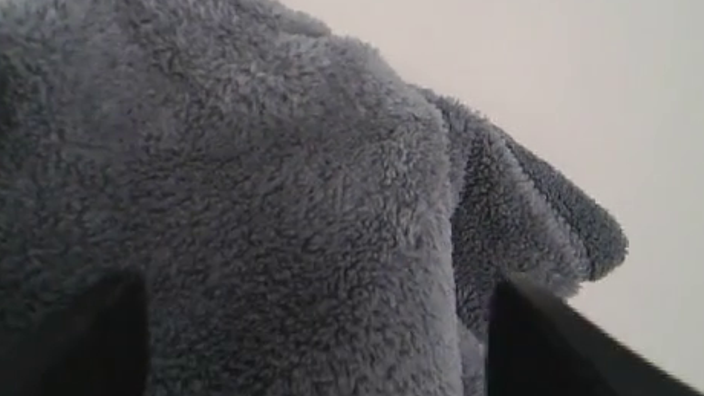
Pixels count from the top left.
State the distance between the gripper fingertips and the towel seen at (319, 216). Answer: Something like 0.044 m.
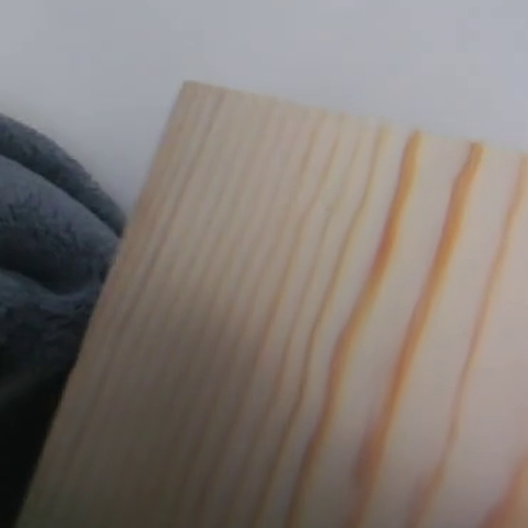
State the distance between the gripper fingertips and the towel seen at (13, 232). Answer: Something like 0.097 m.
